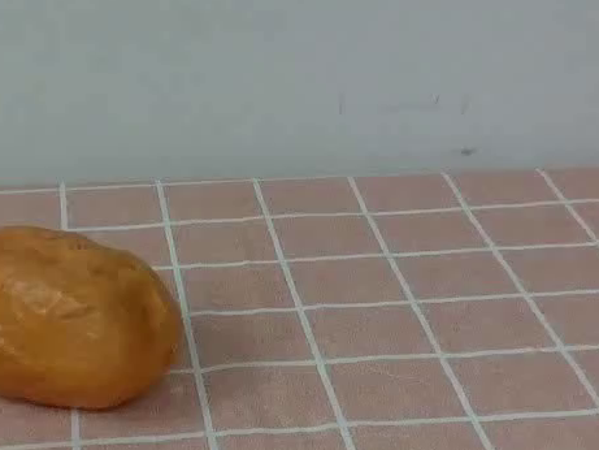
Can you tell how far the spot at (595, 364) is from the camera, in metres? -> 0.452 metres from the camera.
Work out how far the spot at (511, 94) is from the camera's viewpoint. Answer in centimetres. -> 59.6 centimetres, roughly.
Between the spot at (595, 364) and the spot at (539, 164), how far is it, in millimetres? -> Estimated: 185 millimetres.
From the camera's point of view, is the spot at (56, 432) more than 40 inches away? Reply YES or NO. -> NO
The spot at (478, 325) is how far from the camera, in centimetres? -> 47.1 centimetres, roughly.
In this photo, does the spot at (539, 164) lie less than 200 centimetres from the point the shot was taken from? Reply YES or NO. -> YES
